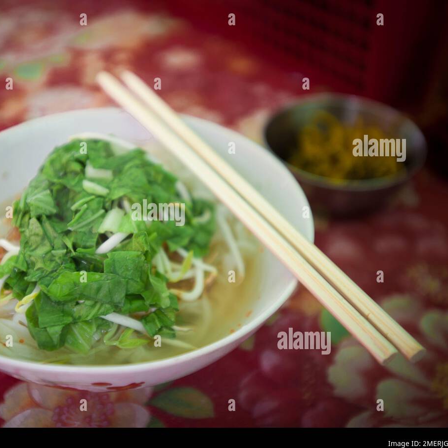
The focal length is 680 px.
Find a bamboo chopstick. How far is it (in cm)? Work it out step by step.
Pixel: (283, 225)
Edges: (123, 73), (419, 358)
Size in the image = sqrt((419 - 123)^2 + (358 - 73)^2) = 411 px
Physical size: about 17.6 cm
Distance from the camera = focal length * physical size / size in the image = 680 * 17.6 / 411 = 29.1 cm
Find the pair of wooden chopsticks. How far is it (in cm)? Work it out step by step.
Pixel: (265, 223)
Edges: (98, 74), (417, 359)
Size in the image = sqrt((417 - 98)^2 + (359 - 74)^2) = 428 px
Physical size: about 18.5 cm
Distance from the camera = focal length * physical size / size in the image = 680 * 18.5 / 428 = 29.4 cm
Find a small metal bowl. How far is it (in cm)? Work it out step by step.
Pixel: (347, 115)
Edges: (266, 126), (414, 173)
Size in the image = sqrt((414 - 266)^2 + (173 - 126)^2) = 155 px
Physical size: about 9.4 cm
Distance from the camera = focal length * physical size / size in the image = 680 * 9.4 / 155 = 41.2 cm
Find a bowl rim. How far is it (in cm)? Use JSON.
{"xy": [81, 367], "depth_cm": 25.3}
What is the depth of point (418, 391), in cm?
31.4
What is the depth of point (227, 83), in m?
0.491
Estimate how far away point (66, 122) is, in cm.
35.2
